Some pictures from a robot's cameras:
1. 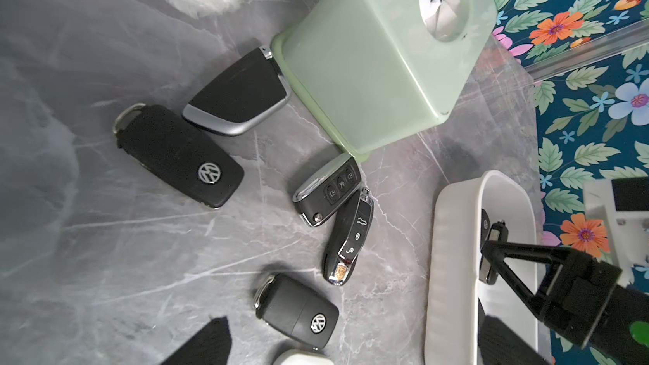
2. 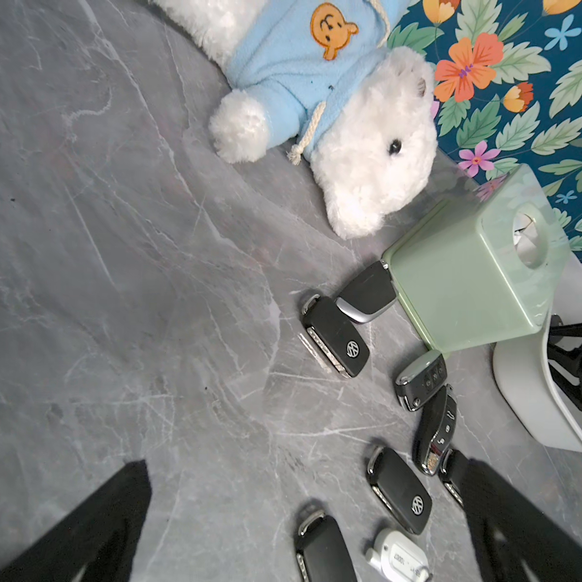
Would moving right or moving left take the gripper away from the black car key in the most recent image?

Left.

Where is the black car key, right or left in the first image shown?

Left.

